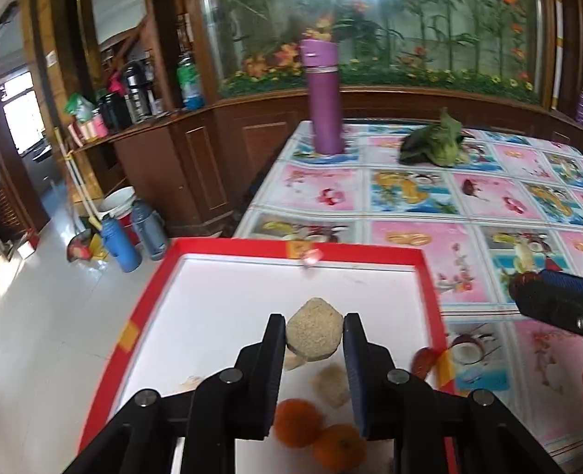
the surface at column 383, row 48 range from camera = 1.084 m.
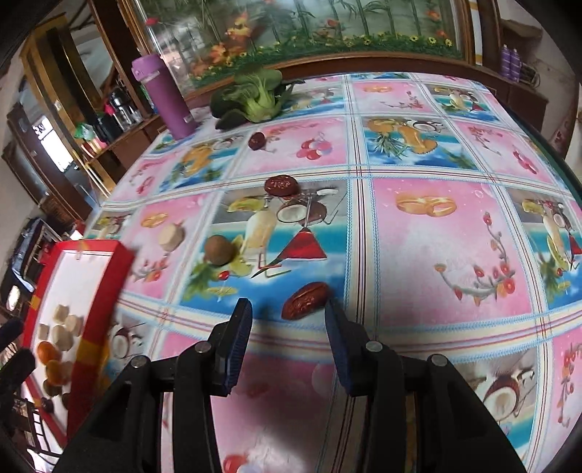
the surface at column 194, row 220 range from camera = 0.213 m.
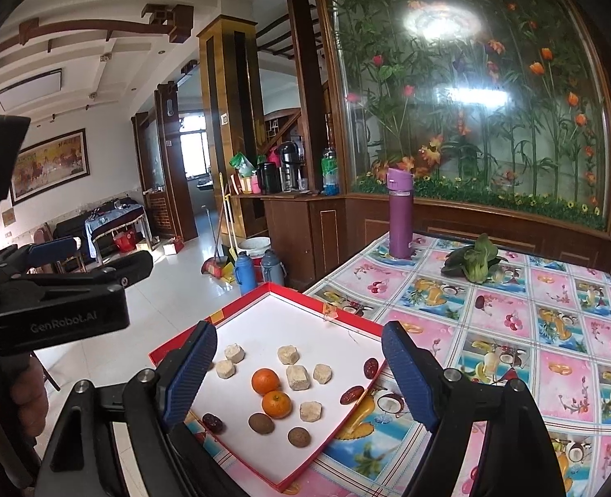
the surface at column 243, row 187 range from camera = 2.005 m.
